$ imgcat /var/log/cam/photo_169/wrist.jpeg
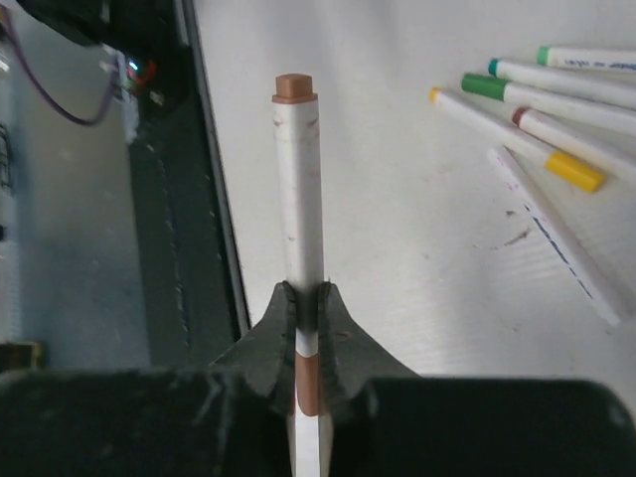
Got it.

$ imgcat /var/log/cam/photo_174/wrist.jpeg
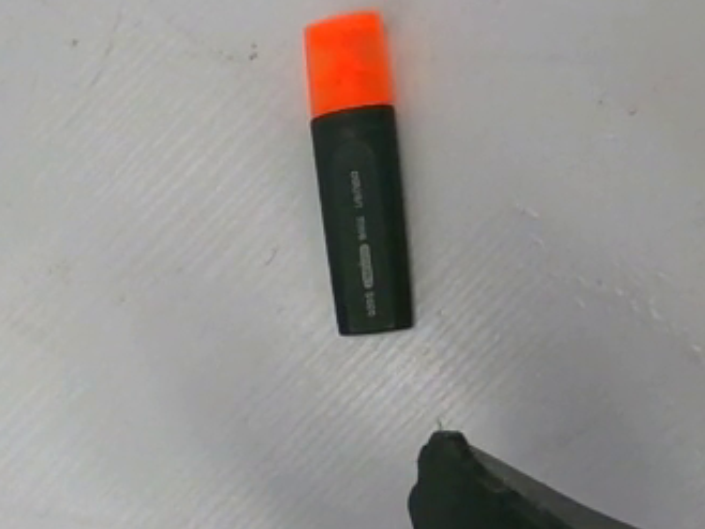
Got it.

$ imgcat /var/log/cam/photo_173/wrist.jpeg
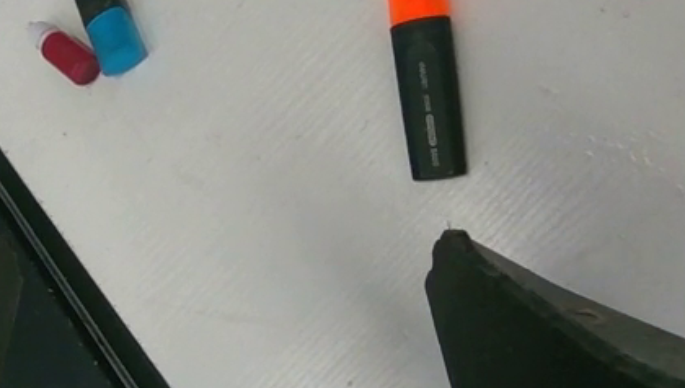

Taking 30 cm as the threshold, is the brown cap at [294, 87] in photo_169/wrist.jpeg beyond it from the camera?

no

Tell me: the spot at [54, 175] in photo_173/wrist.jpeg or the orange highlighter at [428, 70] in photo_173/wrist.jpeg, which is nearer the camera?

The nearer one is the orange highlighter at [428, 70] in photo_173/wrist.jpeg.

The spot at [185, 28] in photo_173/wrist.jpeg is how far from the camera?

38.5 cm, roughly.

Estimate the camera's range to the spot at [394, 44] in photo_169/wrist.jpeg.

I'd say 32.8 cm.

